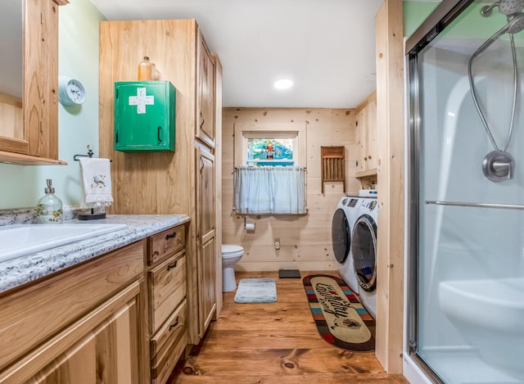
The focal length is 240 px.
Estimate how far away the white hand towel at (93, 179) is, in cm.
135.2
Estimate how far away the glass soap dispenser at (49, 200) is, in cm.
112.7
